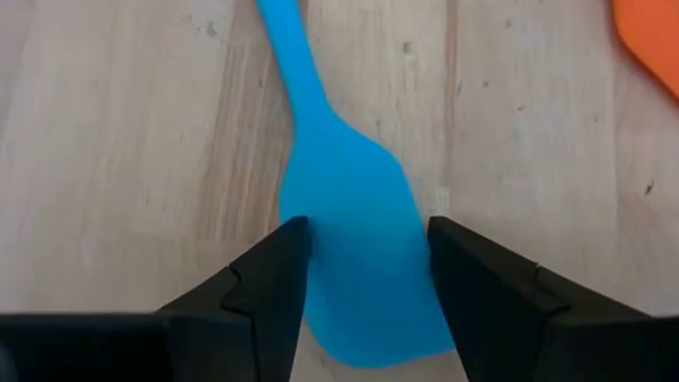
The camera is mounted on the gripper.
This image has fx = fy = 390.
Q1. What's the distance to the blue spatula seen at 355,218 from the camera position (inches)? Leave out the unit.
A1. 4.1

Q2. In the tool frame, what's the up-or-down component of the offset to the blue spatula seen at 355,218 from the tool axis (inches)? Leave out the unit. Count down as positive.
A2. -0.2

